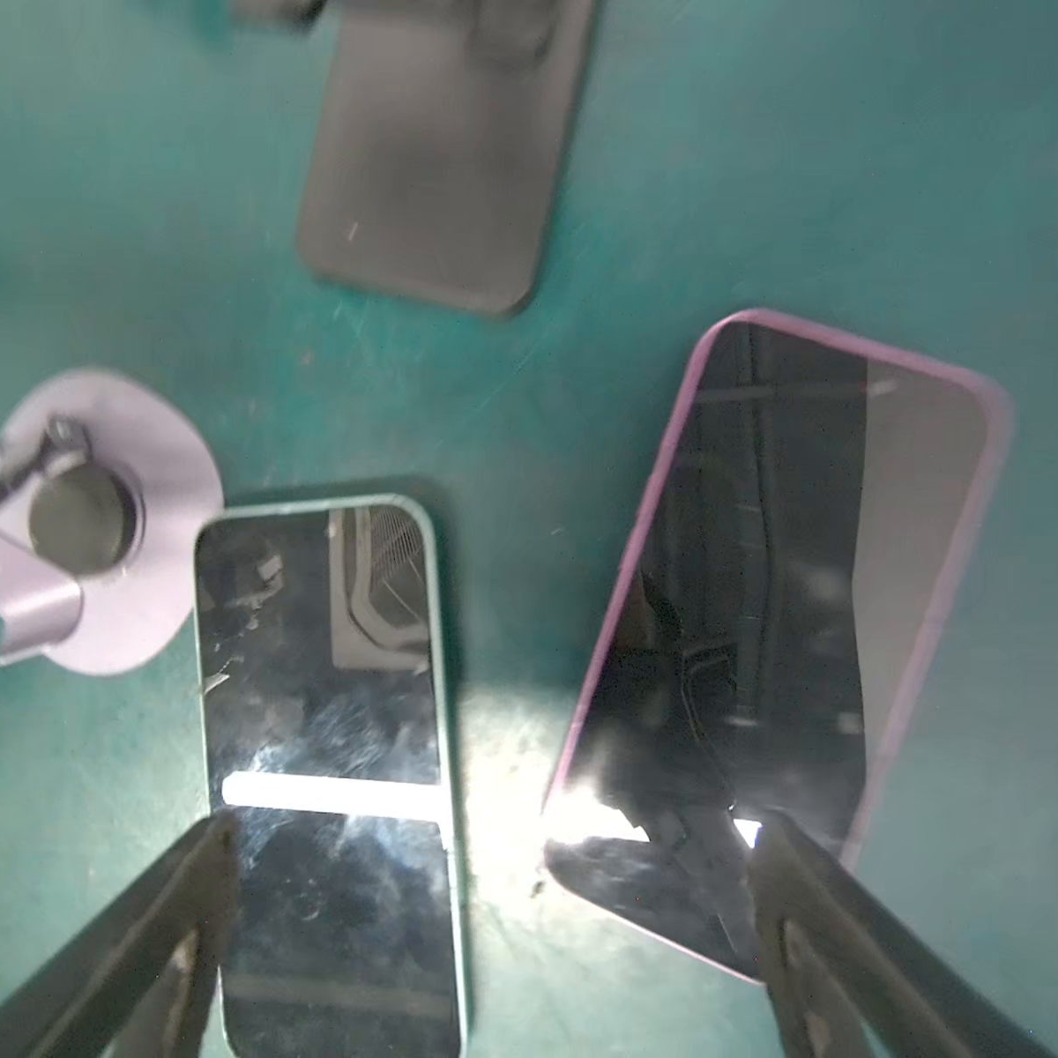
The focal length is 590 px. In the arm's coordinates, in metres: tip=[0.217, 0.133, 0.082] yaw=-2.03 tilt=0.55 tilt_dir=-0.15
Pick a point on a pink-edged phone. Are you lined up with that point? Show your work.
Pink-edged phone: at (790, 567)
Spot straight below the gripper: (533, 723)
Offset right in the picture ≈ 0.065 m
Offset up in the picture ≈ 0.041 m
Picture right, in the arm's axes = (cos(yaw), sin(yaw)) = (cos(-2.03), sin(-2.03)) = (-0.443, -0.896)
Picture up, in the arm's axes = (-sin(yaw), cos(yaw)) = (0.896, -0.443)
Move = offset right × picture right + offset up × picture up = 0.065 × (-0.443, -0.896) + 0.041 × (0.896, -0.443) = (0.008, -0.076) m
New position = tip + move = (0.217, 0.133) + (0.008, -0.076) = (0.225, 0.057) m
Distance to move = √(0.008² + (-0.076)²) = 0.076 m
Lined up (within 0.02 m)? 0.076 ≥ 0.02, so no
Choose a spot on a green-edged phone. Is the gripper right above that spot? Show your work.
Green-edged phone: at (331, 697)
Spot straight below the gripper: (533, 723)
Offset right in the picture ≈ -0.057 m
Offset up in the picture ≈ 0.005 m
Picture right, in the arm's axes = (cos(yaw), sin(yaw)) = (cos(-2.03), sin(-2.03)) = (-0.443, -0.896)
Picture up, in the arm's axes = (-sin(yaw), cos(yaw)) = (0.896, -0.443)
Move = offset right × picture right + offset up × picture up = -0.057 × (-0.443, -0.896) + 0.005 × (0.896, -0.443) = (0.030, 0.049) m
New position = tip + move = (0.217, 0.133) + (0.030, 0.049) = (0.247, 0.182) m
Distance to move = √(0.030² + 0.049²) = 0.057 m
Lined up (within 0.02 m)? 0.057 ≥ 0.02, so no
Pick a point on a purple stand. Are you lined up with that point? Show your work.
Purple stand: at (111, 523)
Spot straight below the gripper: (533, 723)
Offset right in the picture ≈ -0.124 m
Offset up in the picture ≈ 0.052 m
Picture right, in the arm's axes = (cos(yaw), sin(yaw)) = (cos(-2.03), sin(-2.03)) = (-0.443, -0.896)
Picture up, in the arm's axes = (-sin(yaw), cos(yaw)) = (0.896, -0.443)
Move = offset right × picture right + offset up × picture up = -0.124 × (-0.443, -0.896) + 0.052 × (0.896, -0.443) = (0.102, 0.088) m
New position = tip + move = (0.217, 0.133) + (0.102, 0.088) = (0.319, 0.221) m
Distance to move = √(0.102² + 0.088²) = 0.135 m
Lined up (within 0.02 m)? 0.135 ≥ 0.02, so no
